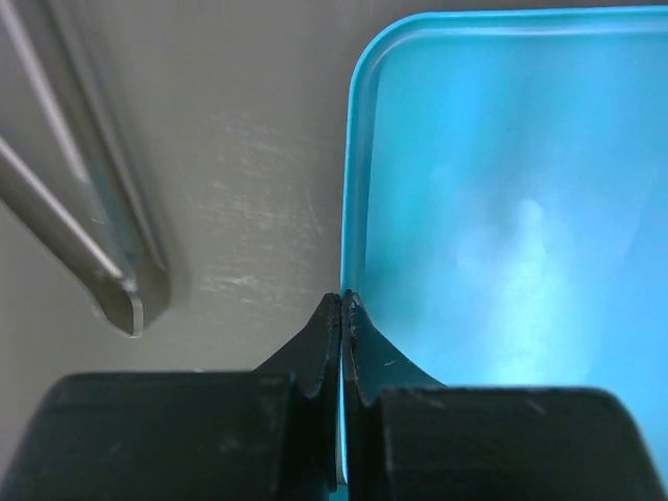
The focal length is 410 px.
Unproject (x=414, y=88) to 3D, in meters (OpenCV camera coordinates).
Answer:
(0.026, -0.056, 0.140)

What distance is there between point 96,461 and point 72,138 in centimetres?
17.9

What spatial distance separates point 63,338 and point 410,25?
0.705 ft

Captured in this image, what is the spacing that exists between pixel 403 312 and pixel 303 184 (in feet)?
0.212

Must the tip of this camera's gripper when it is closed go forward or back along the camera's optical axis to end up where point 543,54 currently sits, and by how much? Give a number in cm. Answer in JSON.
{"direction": "back", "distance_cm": 2.0}

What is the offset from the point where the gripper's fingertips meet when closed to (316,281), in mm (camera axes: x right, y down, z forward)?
(-10, -7, 21)

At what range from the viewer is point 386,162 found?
0.149 meters

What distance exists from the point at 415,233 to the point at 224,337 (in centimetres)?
9.9

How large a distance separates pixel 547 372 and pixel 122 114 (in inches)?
7.85

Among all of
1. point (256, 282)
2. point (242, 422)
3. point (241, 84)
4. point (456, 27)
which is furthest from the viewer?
point (256, 282)

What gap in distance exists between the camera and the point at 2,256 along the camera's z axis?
0.645 feet

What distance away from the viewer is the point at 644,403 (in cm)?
15.6

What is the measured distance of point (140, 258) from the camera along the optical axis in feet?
0.579

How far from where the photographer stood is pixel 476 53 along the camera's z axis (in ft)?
0.437

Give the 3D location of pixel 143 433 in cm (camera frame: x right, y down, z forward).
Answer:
(-1.5, 1.4, 3.1)

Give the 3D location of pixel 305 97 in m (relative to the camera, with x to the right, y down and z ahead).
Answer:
(-0.013, -0.056, 0.149)

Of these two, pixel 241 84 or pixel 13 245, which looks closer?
pixel 241 84

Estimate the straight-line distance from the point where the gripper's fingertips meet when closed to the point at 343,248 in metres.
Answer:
0.023

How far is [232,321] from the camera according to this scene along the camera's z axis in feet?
0.601

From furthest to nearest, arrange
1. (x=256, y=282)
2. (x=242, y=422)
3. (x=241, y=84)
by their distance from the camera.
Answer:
(x=256, y=282) > (x=241, y=84) > (x=242, y=422)

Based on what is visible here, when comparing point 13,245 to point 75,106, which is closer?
point 75,106

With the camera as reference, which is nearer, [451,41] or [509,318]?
[451,41]

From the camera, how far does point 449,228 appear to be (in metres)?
0.151

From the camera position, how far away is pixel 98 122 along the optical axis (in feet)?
0.550

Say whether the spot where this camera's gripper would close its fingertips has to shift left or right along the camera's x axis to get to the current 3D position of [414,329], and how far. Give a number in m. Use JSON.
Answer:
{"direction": "right", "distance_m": 0.030}

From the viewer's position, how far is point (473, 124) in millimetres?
140

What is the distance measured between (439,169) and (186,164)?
10.1cm
